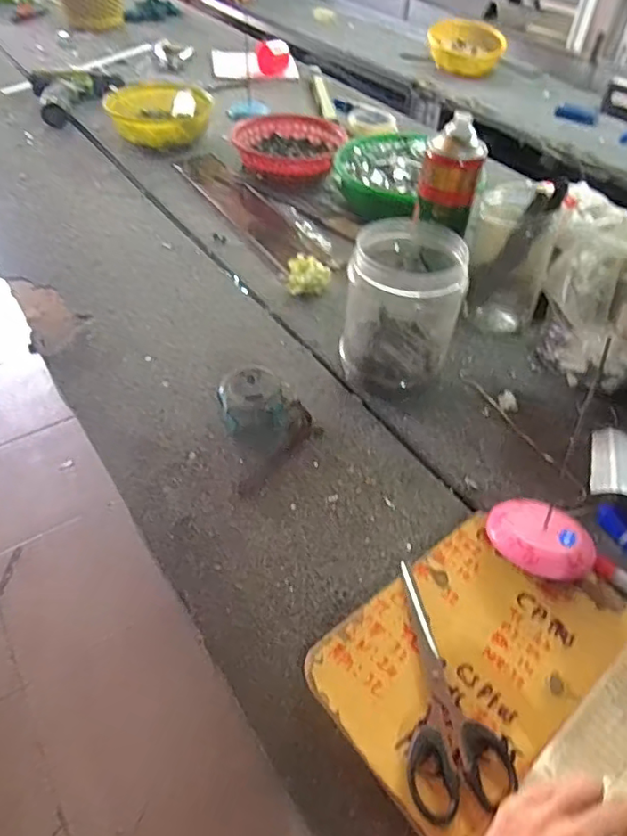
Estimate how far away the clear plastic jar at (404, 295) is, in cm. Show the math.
Opposite edges: (403, 218), (403, 392)
Real size parallel to the image plane ≈ 18.4 cm
Size in the image = 392 - 218 = 174 px
Focal length ≈ 560 px
Depth = focal length · real size / size in the image = 560 · 18.4 / 174 = 59.2 cm
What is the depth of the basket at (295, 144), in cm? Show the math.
Opposite edges: (231, 133), (345, 142)
Real size parallel to the image plane ≈ 20.0 cm
Size in the image = √((345 - 231)² + (142 - 133)²) = 114 px
Depth = focal length · real size / size in the image = 560 · 20.0 / 114 = 98.2 cm
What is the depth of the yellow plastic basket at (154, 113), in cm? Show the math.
Opposite edges: (102, 106), (213, 106)
Real size parallel to the image plane ≈ 21.1 cm
Size in the image = 213 - 102 = 111 px
Depth = focal length · real size / size in the image = 560 · 21.1 / 111 = 106.5 cm
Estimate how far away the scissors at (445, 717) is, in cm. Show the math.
Opposite edges: (411, 572), (417, 810)
Real size parallel to the image plane ≈ 17.2 cm
Size in the image = √((417 - 411)² + (810 - 572)²) = 238 px
Depth = focal length · real size / size in the image = 560 · 17.2 / 238 = 40.5 cm
